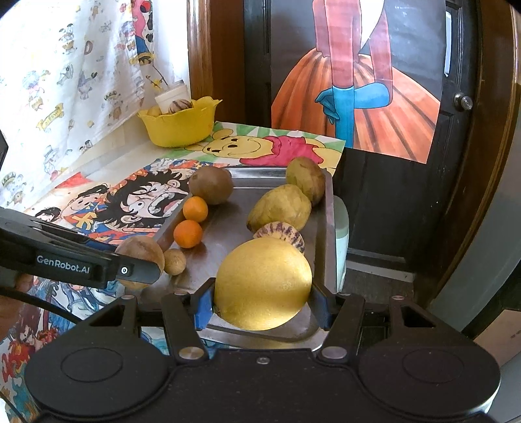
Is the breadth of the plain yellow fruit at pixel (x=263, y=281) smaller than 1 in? No.
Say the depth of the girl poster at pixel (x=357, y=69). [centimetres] That's 62.6 cm.
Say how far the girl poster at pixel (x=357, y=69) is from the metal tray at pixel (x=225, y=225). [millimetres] Around 691 mm.
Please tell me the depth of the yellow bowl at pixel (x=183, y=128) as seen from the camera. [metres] Around 0.496 m.
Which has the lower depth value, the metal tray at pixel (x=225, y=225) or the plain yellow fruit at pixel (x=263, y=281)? The closer one is the plain yellow fruit.
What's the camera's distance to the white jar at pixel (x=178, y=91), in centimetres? The depth is 47.5 cm.
